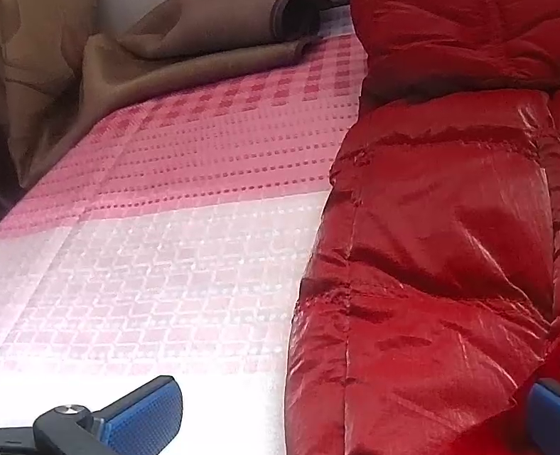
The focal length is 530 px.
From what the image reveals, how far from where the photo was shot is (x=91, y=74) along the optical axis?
1.862 feet

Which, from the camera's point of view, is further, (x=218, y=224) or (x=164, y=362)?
(x=218, y=224)

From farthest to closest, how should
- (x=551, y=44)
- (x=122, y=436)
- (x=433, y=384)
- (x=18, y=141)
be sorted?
1. (x=18, y=141)
2. (x=551, y=44)
3. (x=433, y=384)
4. (x=122, y=436)

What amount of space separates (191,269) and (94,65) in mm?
406

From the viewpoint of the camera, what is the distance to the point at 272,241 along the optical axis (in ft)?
0.909

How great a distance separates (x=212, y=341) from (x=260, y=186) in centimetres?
12.5

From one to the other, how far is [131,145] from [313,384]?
1.101 feet

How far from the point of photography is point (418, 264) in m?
0.184

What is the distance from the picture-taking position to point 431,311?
6.54 inches

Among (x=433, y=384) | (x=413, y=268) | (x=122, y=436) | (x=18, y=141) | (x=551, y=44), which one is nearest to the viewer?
(x=122, y=436)

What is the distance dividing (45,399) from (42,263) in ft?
0.405

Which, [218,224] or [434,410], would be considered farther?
[218,224]

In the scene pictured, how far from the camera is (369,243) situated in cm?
20.0

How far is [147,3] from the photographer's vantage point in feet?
2.233

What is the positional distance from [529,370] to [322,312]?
2.86 inches

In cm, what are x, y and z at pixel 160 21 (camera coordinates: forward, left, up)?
(60.0, 14.9, 24.6)

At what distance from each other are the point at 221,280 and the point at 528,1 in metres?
0.272

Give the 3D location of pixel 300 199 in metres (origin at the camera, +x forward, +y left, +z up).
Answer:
(0.304, -0.012, 0.016)

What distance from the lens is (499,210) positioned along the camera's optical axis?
191mm

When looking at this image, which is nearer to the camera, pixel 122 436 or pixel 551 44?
pixel 122 436

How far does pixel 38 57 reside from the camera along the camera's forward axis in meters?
0.591

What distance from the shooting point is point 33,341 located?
0.855ft

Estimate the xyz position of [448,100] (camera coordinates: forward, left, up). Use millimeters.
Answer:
(286, -93, 73)
